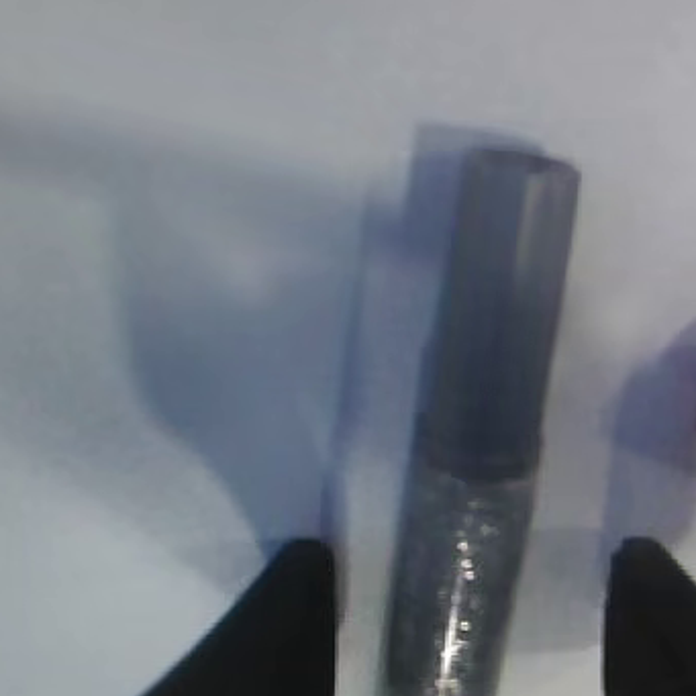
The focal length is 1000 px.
distance left right from fingers to the silver glue pen at 462,562? 0.001m to the left
Depth of the silver glue pen at 462,562 from the viewer? 0.108m
